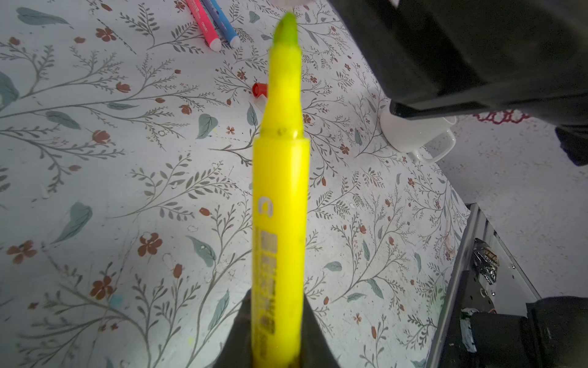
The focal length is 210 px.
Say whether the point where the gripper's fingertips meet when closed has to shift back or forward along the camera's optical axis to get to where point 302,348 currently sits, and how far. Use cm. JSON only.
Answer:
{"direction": "back", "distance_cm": 3.2}

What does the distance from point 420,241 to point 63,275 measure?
0.424 meters

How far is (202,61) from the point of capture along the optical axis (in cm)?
25.3

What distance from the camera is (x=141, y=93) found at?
202 mm

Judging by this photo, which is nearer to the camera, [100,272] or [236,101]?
[100,272]

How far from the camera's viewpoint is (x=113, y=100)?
0.614 feet

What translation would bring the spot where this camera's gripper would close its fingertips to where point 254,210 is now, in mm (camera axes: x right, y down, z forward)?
(-5, -44, -39)

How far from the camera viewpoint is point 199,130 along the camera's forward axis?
217 mm

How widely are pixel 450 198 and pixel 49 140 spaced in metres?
0.618

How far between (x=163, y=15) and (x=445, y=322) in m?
0.529

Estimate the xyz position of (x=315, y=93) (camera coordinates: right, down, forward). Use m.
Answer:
(0.064, -0.137, 0.341)

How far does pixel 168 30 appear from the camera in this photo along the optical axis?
0.805 ft

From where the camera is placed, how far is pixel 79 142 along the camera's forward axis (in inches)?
6.44

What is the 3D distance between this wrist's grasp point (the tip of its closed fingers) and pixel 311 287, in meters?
0.135

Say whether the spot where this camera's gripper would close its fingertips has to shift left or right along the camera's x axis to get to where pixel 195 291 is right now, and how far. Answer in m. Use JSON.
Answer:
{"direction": "left", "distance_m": 0.064}

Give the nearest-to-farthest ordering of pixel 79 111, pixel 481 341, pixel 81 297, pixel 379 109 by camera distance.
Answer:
1. pixel 81 297
2. pixel 79 111
3. pixel 481 341
4. pixel 379 109

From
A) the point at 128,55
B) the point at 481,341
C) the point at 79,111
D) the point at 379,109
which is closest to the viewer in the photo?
the point at 79,111

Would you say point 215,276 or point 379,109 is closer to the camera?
point 215,276

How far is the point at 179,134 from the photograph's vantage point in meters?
0.205

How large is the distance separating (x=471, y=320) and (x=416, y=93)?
0.371 m

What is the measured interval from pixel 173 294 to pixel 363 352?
19.8cm

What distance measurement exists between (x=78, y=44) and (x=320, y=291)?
0.323 meters

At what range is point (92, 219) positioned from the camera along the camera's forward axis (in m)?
0.151

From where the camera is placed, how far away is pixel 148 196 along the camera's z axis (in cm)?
17.3

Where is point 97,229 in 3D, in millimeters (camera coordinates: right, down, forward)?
(-130, 32, 150)

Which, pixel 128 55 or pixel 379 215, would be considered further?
pixel 379 215

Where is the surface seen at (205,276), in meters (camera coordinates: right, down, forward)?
(-0.060, 0.074, 0.172)
